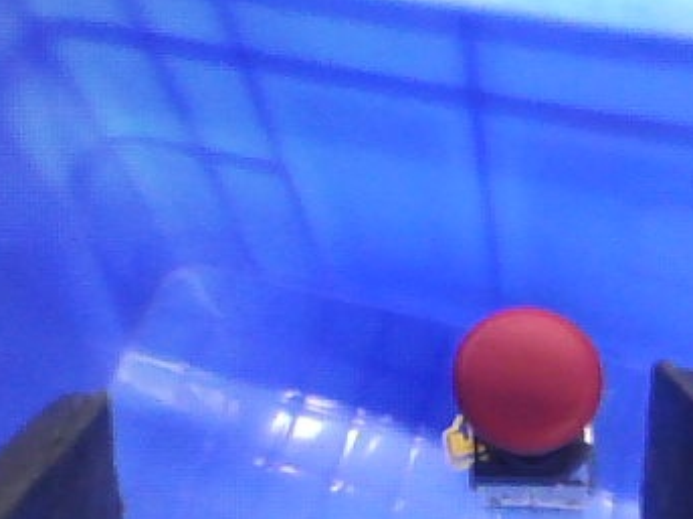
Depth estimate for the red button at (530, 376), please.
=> 24.7 cm.
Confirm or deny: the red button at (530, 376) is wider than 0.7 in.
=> Yep.
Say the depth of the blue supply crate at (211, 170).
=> 30.9 cm.
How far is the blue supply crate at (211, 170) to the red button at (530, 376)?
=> 12.1 cm.
